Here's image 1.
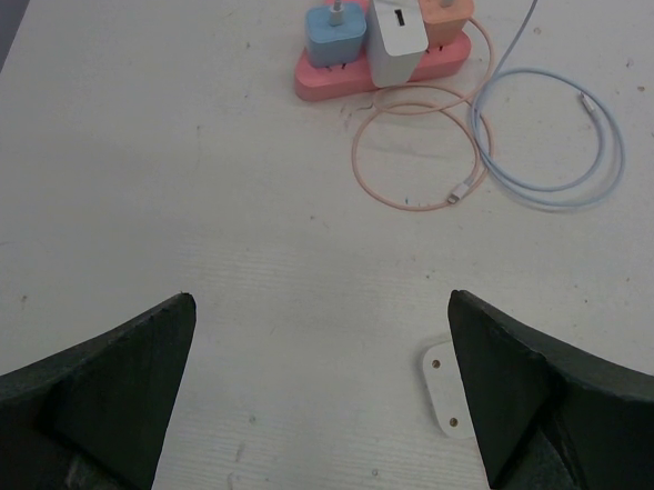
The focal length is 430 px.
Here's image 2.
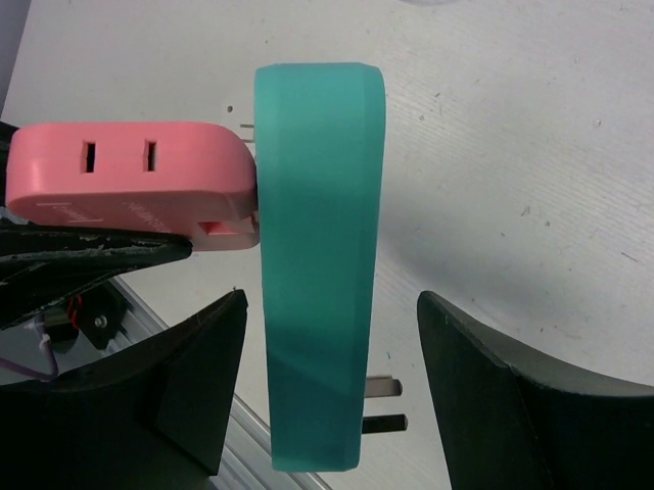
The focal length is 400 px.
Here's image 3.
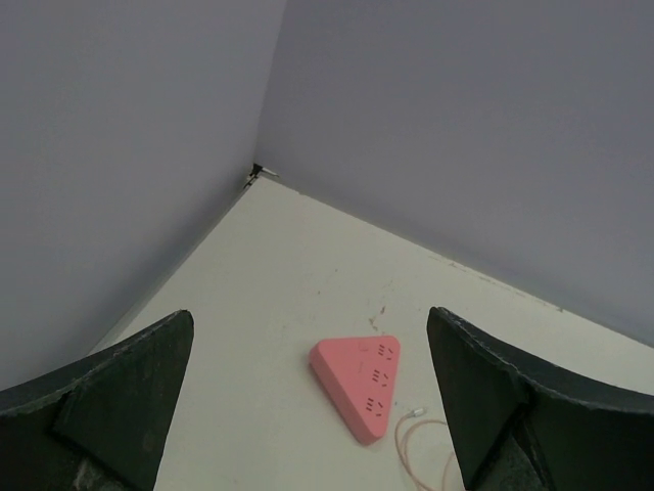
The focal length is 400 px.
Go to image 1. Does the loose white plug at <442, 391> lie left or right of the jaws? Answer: Going by the photo, right.
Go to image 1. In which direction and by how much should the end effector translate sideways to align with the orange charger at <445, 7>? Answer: Something like 8.3 cm right.
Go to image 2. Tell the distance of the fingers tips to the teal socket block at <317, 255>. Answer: About 5.1 cm.
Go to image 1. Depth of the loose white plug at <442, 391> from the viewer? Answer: Looks like 29.8 cm.
